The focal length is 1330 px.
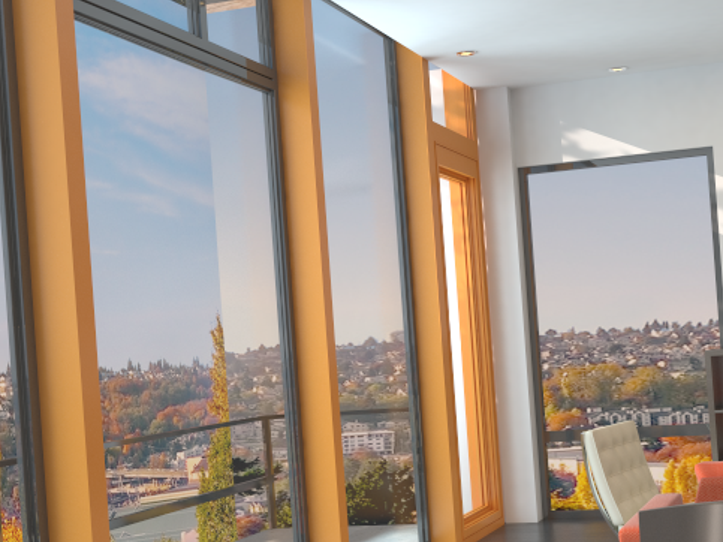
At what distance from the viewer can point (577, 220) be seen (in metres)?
9.60

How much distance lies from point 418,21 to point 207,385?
2.82m

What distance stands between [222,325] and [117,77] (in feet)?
4.04

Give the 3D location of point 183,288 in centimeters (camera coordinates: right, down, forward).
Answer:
(-74, 7, 558)

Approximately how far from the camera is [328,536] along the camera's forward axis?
647 cm

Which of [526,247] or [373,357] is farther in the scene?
[526,247]

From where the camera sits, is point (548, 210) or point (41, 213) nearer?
point (41, 213)

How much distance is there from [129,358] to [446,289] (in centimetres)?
374

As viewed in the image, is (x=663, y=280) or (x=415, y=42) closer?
(x=415, y=42)

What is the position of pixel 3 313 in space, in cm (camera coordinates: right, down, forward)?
(-116, 14, 439)

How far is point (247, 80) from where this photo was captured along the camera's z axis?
6.33m

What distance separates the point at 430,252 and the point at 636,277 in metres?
1.87

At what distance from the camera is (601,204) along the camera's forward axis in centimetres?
954

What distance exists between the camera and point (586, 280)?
31.4 feet

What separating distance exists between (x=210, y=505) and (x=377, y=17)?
3063 mm

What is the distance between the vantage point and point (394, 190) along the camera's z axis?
833cm

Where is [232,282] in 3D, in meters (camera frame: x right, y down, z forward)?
(-0.58, 0.05, 6.03)

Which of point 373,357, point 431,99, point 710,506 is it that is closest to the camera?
point 710,506

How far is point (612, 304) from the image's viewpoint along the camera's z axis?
9.49 metres

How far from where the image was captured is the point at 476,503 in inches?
361

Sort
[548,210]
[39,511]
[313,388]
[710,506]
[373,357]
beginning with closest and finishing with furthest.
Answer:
[710,506] → [39,511] → [313,388] → [373,357] → [548,210]

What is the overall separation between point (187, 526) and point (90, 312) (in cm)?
129

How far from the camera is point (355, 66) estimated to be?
784 centimetres
